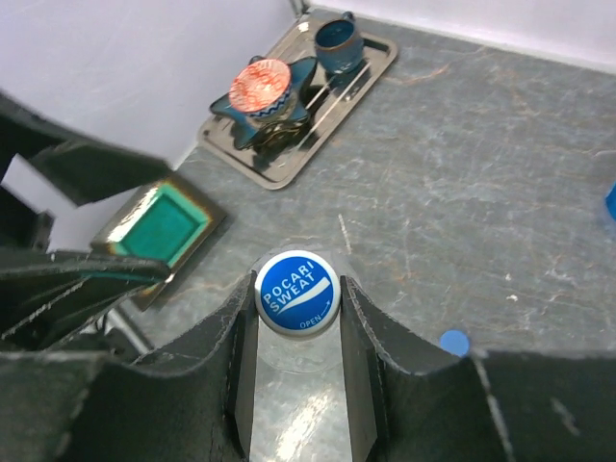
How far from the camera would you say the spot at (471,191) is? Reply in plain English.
51.3 centimeters from the camera.
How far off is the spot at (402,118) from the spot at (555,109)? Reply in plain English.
My estimate is 21.1 centimeters.
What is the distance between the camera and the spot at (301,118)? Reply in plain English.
Close to 62.1 centimeters.
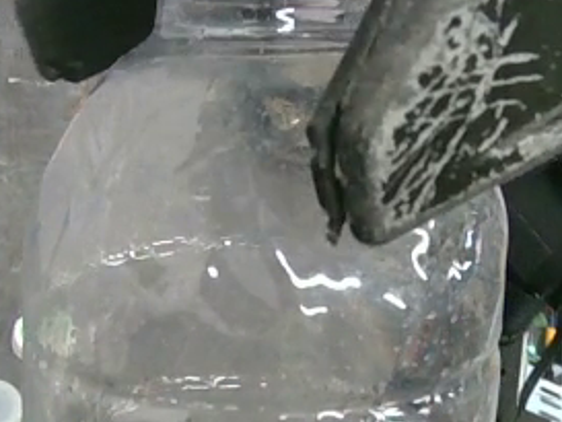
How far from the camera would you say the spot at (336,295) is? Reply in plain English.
7.7 centimeters from the camera.
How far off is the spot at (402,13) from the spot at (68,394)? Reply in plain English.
My estimate is 5.0 centimeters.
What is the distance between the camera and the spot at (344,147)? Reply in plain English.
Close to 6.7 centimeters.
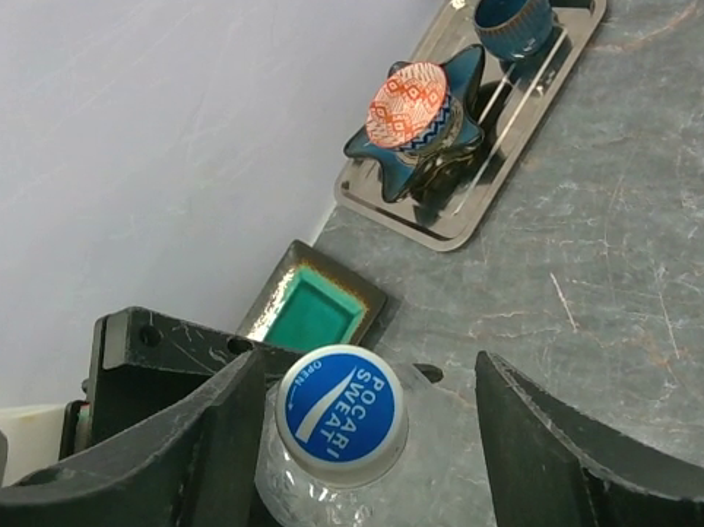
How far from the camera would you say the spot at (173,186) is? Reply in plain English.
73.3 centimeters from the camera.
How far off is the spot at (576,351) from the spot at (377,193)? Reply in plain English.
My estimate is 34.9 centimeters.
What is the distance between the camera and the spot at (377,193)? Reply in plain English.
Close to 75.7 centimeters.
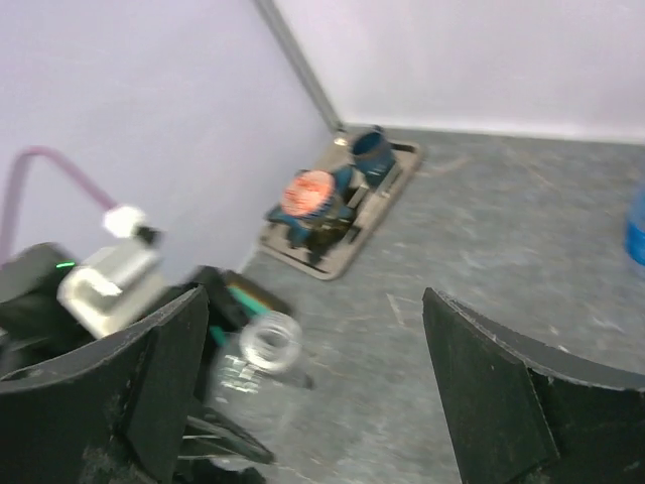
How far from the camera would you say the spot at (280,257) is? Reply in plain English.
81.2 centimeters from the camera.
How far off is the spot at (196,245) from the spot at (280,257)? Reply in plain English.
My estimate is 18.9 centimeters.
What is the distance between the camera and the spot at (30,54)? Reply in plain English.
Close to 57.8 centimeters.
